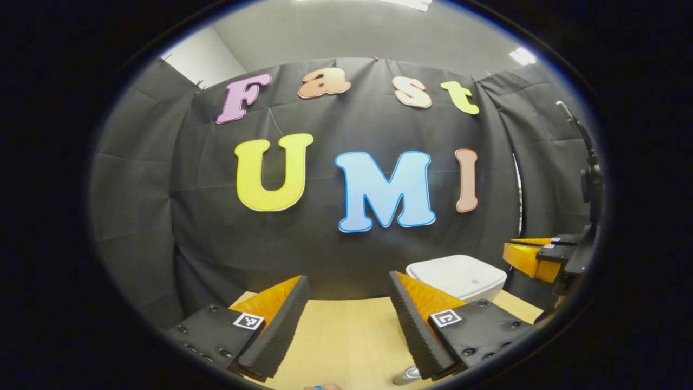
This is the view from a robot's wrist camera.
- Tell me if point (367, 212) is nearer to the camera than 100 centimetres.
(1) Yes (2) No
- (1)
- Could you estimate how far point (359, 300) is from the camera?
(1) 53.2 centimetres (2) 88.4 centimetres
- (1)
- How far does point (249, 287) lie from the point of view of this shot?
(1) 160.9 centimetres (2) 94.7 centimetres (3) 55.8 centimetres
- (3)
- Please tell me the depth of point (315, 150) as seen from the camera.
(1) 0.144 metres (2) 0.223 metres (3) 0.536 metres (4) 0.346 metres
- (3)
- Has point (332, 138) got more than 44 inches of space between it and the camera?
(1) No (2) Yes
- (1)
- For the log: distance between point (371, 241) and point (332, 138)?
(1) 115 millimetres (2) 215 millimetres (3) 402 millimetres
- (3)
